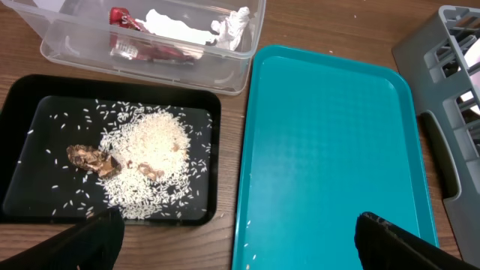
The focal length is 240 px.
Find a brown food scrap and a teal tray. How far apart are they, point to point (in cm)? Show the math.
Brown food scrap: at (87, 157), depth ≈ 30.3 cm
Teal tray: at (332, 161), depth ≈ 38.7 cm
Difference in the image plane ≈ 33.9 cm
Depth difference = 38.7 − 30.3 = 8.4 cm
Total distance = √(difference in the image plane² + depth difference²) = √(33.9² + 8.4²) = 34.9 cm
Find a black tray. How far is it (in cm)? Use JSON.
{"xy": [43, 96], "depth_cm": 34.3}
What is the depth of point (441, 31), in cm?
41.0
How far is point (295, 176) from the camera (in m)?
0.367
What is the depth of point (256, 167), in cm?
36.3
